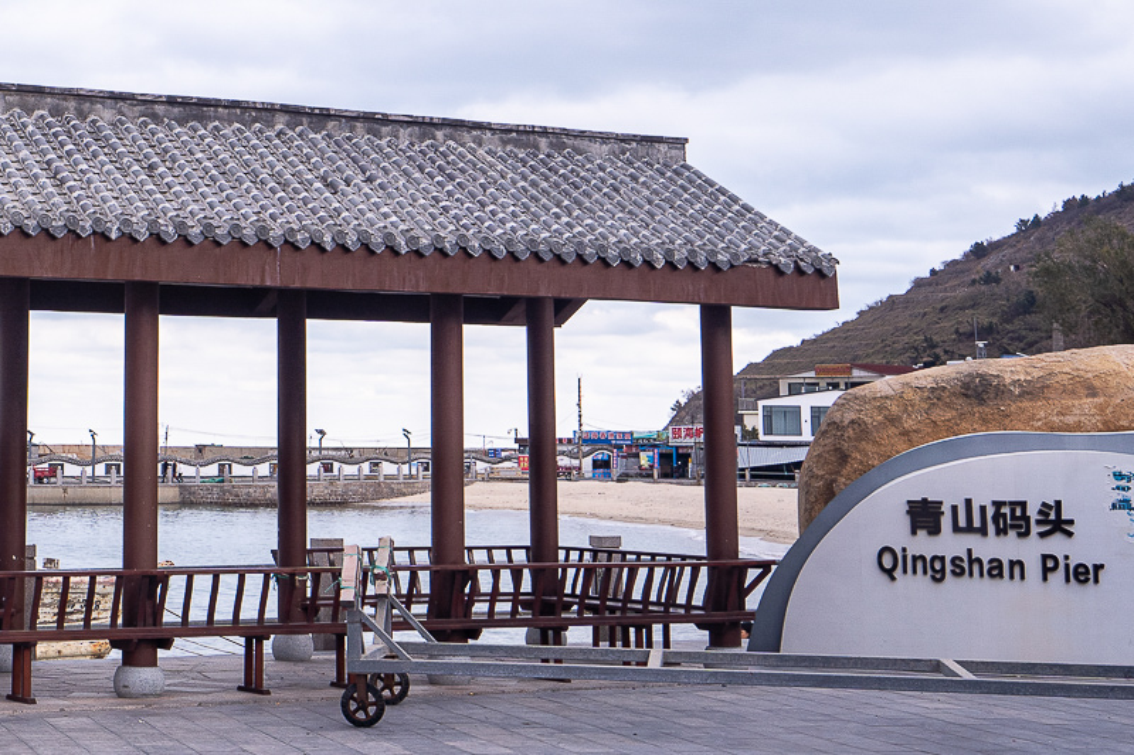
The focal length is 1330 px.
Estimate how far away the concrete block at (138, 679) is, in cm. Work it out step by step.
Opposite edges: (112, 681), (164, 682)
Real size ≈ 38.4 cm
Apparent size = √((164 − 112)² + (682 − 681)²) = 52 px
Depth = focal length × real size / apparent size = 1330 × 38.4 / 52 = 982.2 cm
